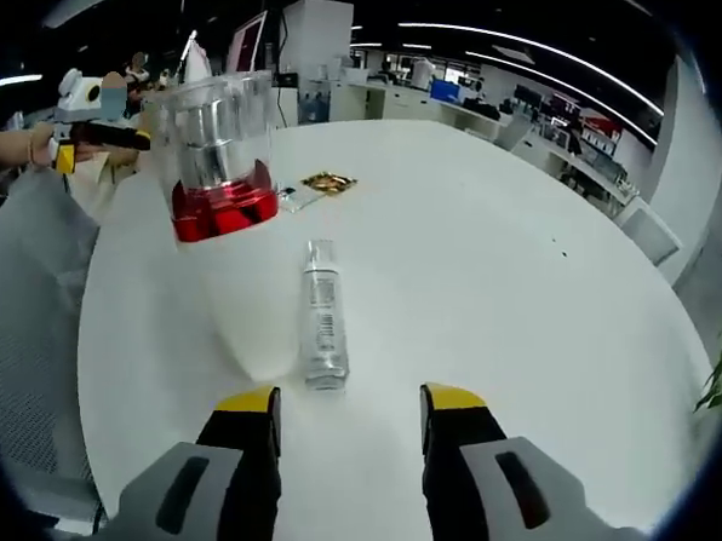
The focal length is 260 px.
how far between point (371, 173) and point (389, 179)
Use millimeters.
34 mm
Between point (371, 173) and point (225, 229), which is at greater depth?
Point (371, 173)
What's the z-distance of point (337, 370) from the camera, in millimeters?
140 mm
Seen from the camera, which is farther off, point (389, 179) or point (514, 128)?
Point (514, 128)
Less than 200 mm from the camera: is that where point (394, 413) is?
Yep
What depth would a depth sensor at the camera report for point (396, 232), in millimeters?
287 mm
